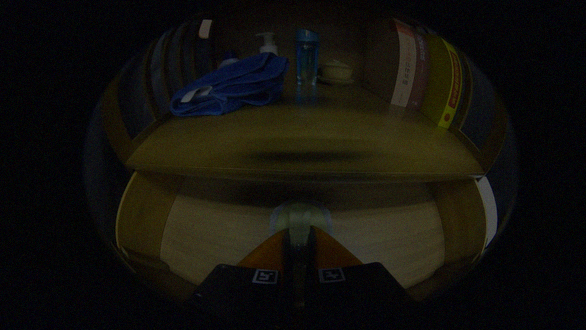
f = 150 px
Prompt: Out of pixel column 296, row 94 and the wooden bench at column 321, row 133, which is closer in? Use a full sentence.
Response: Weighing pixel column 296, row 94 against the wooden bench at column 321, row 133 for camera distance, the nearer is the wooden bench at column 321, row 133.

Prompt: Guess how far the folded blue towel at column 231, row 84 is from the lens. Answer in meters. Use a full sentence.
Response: The photo places the folded blue towel at column 231, row 84 at a depth of 0.156 m.

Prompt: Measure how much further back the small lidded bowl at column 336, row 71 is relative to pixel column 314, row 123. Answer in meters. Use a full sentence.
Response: The small lidded bowl at column 336, row 71 sits deeper in the scene than pixel column 314, row 123, by 0.108 m.

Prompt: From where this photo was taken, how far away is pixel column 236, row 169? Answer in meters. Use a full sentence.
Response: The distance between the camera and pixel column 236, row 169 comes out to 0.108 m.

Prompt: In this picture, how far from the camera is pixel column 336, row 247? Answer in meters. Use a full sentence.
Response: Looking through the camera, pixel column 336, row 247 is about 0.098 m away.

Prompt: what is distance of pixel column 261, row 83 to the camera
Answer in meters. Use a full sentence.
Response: Relative to the camera, pixel column 261, row 83 sits at a depth of 0.166 m.

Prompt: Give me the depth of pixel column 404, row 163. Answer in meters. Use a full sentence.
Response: The distance from the camera to pixel column 404, row 163 is 0.109 m.

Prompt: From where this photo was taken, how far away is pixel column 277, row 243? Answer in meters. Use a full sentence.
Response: Looking through the camera, pixel column 277, row 243 is about 0.108 m away.

